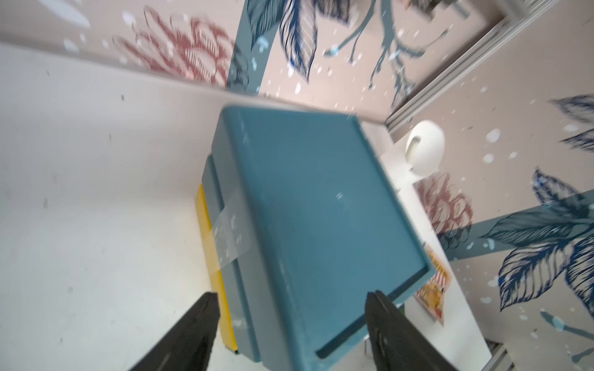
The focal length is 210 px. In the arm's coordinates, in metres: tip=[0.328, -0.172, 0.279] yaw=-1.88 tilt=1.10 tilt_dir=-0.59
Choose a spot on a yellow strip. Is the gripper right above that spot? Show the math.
Yellow strip: pixel (227, 335)
Spot straight below the gripper: (203, 313)
Offset right in the image ≈ 0.028 m
Offset up in the image ≈ -0.024 m
Image right, in the arm's axes = (cos(yaw), sin(yaw)) = (cos(-1.88), sin(-1.88)) = (-0.304, -0.953)
Image up, in the arm's axes = (-sin(yaw), cos(yaw)) = (0.953, -0.304)
Move = offset right × image right + offset up × image up = 0.028 × (-0.304, -0.953) + (-0.024) × (0.953, -0.304) = (-0.031, -0.019) m
New position = tip + move = (0.328, -0.172) + (-0.031, -0.019) = (0.297, -0.191) m
Length of the move = √((-0.031)² + (-0.019)²) = 0.036 m
Lined up (within 0.02 m)? 0.036 ≥ 0.02, so no
